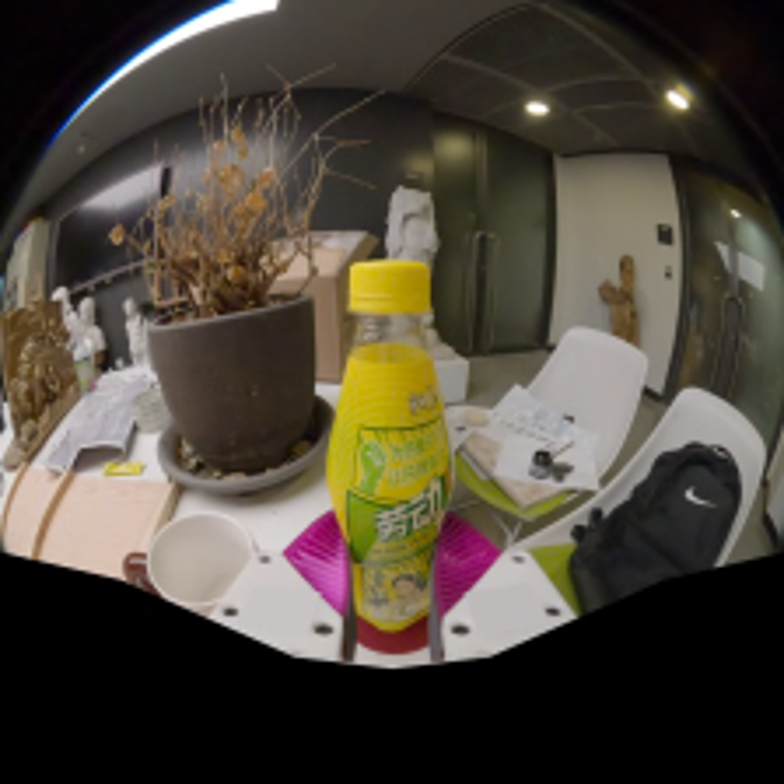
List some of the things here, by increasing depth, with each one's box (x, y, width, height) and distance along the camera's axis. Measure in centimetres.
1. white mug: [122, 511, 137, 105]; 16.9 cm
2. dark plant pot: [147, 298, 168, 174]; 28.8 cm
3. plant saucer: [158, 396, 174, 101]; 42.0 cm
4. cardboard box: [273, 231, 105, 151]; 57.1 cm
5. white chair: [458, 326, 190, 216]; 85.4 cm
6. beige notebook: [462, 434, 102, 77]; 85.6 cm
7. white paper sheet: [483, 385, 115, 105]; 95.7 cm
8. white statue: [385, 186, 53, 80]; 181.4 cm
9. brown wooden sculpture: [598, 256, 42, 90]; 219.8 cm

